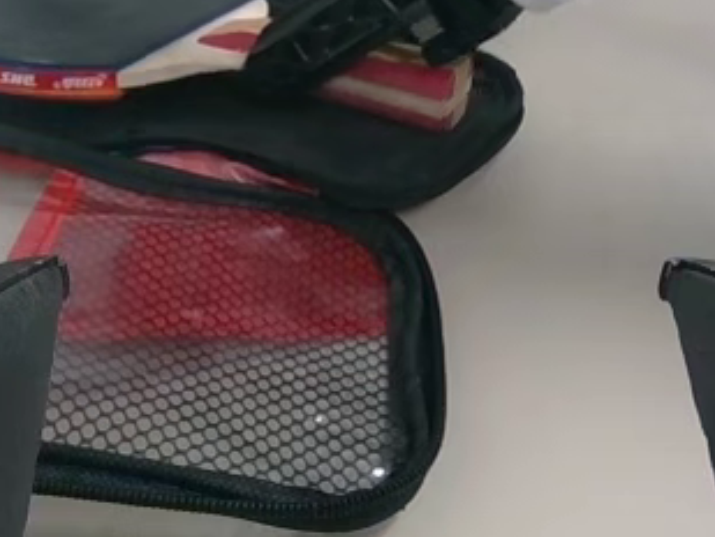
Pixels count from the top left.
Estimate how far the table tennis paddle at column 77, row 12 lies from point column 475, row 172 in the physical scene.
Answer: 16.8 centimetres
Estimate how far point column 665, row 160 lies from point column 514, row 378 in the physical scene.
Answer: 11.6 centimetres
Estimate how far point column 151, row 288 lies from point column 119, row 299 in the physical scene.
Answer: 1.1 centimetres
